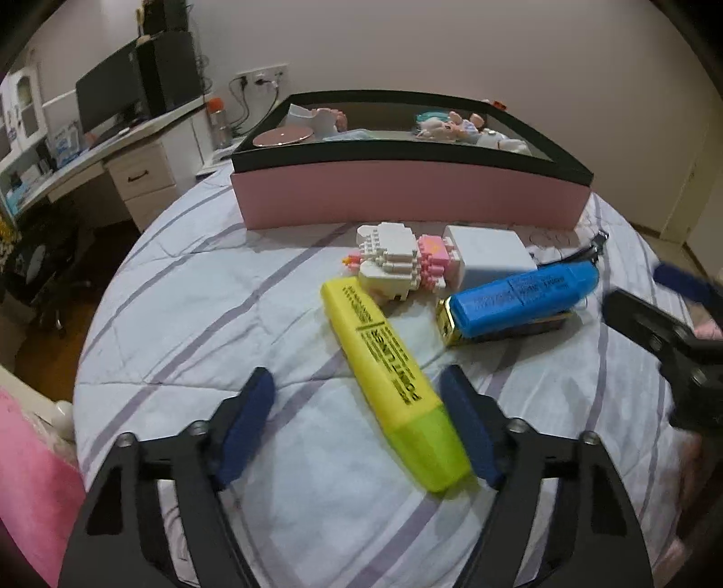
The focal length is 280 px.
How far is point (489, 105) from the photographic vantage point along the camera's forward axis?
11.34 inches

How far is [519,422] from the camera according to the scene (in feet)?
0.227

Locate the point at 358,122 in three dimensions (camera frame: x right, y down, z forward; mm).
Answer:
(5, -230, 315)

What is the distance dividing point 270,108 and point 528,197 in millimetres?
1281

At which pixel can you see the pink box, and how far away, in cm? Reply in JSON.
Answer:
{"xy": [407, 199], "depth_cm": 17.4}

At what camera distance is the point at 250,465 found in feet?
0.292

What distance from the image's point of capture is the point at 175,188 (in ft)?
2.634

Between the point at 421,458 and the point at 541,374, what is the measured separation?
3.00 inches

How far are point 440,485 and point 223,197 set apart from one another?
9.95 inches

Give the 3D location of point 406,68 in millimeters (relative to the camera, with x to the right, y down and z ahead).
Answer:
(232, -1027, 923)

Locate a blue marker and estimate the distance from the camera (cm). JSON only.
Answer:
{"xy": [520, 301], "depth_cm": 11.0}

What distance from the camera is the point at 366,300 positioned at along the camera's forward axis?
5.00 inches

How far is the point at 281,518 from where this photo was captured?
7.6 cm

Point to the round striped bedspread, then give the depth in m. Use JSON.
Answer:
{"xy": [204, 294], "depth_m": 0.145}

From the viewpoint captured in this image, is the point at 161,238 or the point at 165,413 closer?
the point at 165,413

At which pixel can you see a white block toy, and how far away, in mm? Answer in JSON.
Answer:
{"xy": [393, 265], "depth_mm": 129}

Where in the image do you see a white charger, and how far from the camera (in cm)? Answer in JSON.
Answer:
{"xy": [490, 258], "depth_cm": 13.6}

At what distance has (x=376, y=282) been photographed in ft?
0.426

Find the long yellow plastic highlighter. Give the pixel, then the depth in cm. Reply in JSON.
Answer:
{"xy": [391, 376], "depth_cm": 10.2}

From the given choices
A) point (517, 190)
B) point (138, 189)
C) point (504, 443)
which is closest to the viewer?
point (504, 443)

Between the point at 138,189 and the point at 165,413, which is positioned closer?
the point at 165,413

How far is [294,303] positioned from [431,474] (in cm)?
10.2

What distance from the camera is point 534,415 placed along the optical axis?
0.098m
